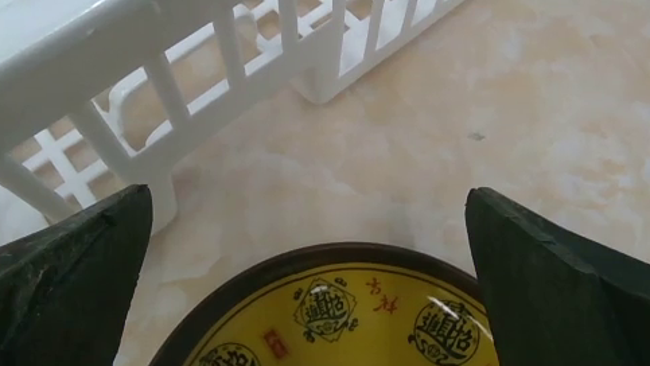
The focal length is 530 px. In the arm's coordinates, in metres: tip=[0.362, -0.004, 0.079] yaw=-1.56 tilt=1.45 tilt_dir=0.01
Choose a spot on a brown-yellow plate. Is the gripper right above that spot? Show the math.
Brown-yellow plate: at (343, 345)
Where the gripper would land: (313, 260)
Offset right in the image ≈ 0.011 m
Offset up in the image ≈ -0.027 m
Image right, in the arm's axes = (cos(yaw), sin(yaw)) = (cos(-1.56), sin(-1.56)) = (0.011, -1.000)
Image up, in the arm's axes = (-sin(yaw), cos(yaw)) = (1.000, 0.011)
Move = offset right * image right + offset up * image up = 0.011 * (0.011, -1.000) + (-0.027) * (1.000, 0.011) = (-0.027, -0.011) m
Goal = tip + move = (0.362, -0.004) + (-0.027, -0.011) = (0.335, -0.015) m
Length of the move = sqrt((-0.027)^2 + (-0.011)^2) = 0.029 m
Lined up (within 0.02 m)? 0.029 >= 0.02, so no
